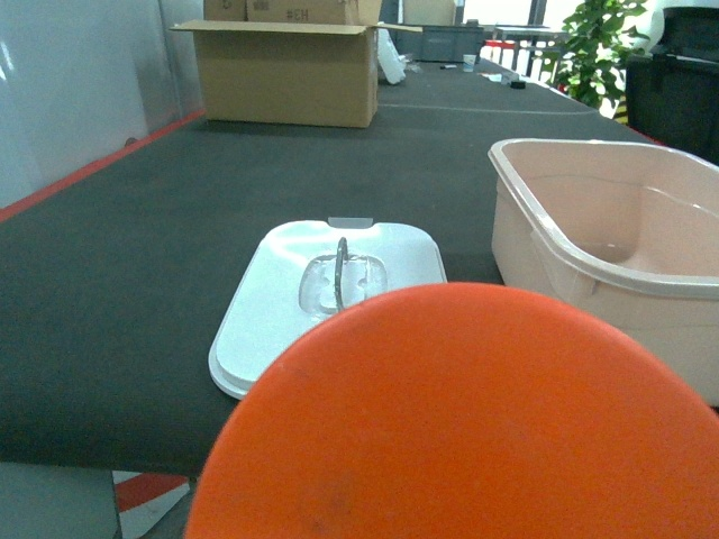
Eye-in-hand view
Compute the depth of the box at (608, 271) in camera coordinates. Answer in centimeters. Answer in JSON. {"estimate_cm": 28.5}
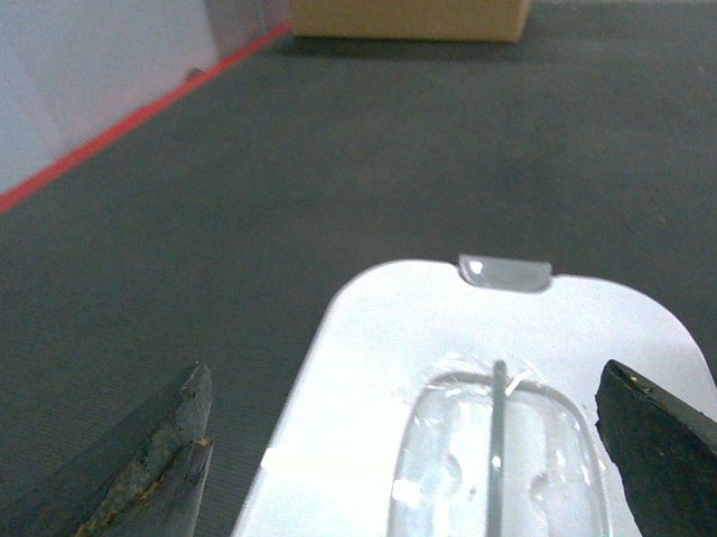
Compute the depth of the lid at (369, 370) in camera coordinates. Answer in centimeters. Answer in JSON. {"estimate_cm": 27.2}
